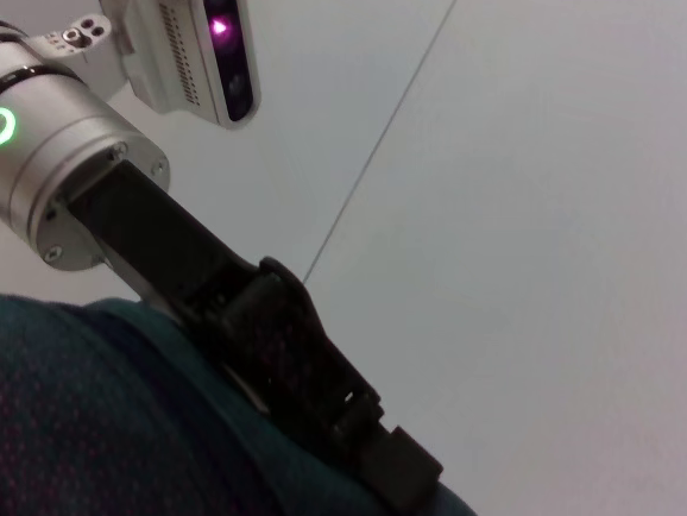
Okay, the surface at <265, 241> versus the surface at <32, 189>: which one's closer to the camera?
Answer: The surface at <32, 189>
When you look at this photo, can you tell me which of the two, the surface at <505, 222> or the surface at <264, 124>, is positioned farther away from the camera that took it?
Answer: The surface at <264, 124>
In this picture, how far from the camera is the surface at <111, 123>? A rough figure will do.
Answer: 24 centimetres
